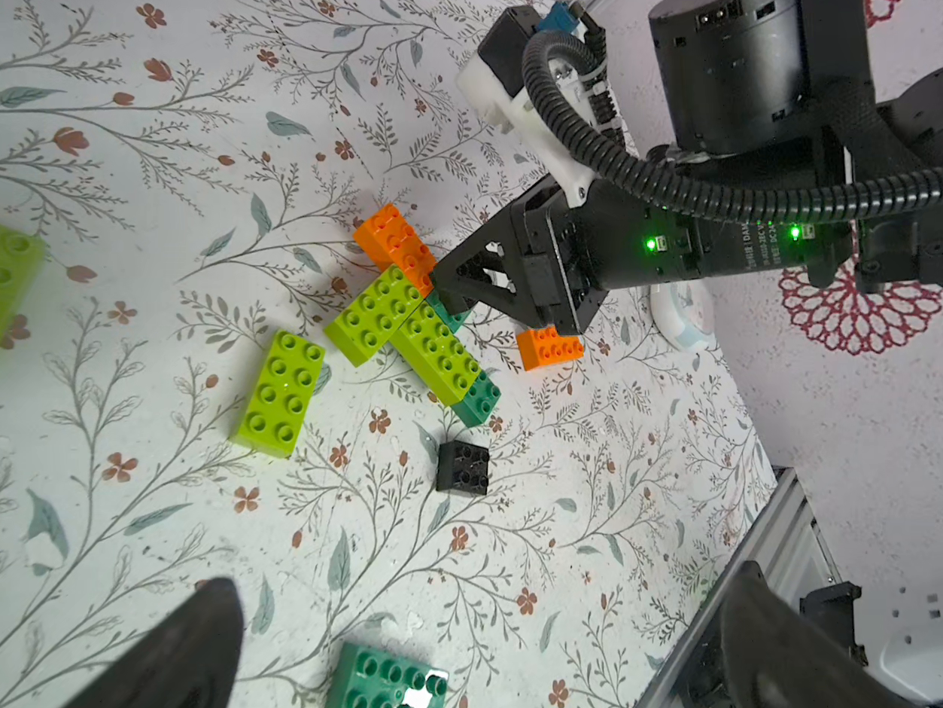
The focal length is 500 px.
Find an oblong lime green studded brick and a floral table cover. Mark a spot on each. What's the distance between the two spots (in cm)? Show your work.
Oblong lime green studded brick: at (272, 422), depth ≈ 28.2 cm
Floral table cover: at (187, 96), depth ≈ 33.2 cm
Offset in the image plane ≈ 20.6 cm
Depth offset = 33.2 - 28.2 = 5.0 cm
Total distance = √(offset in the image plane² + depth offset²) = √(20.6² + 5.0²) = 21.2 cm
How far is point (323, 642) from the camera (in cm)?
28.3
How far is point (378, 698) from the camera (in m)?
0.274
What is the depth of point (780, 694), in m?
0.079
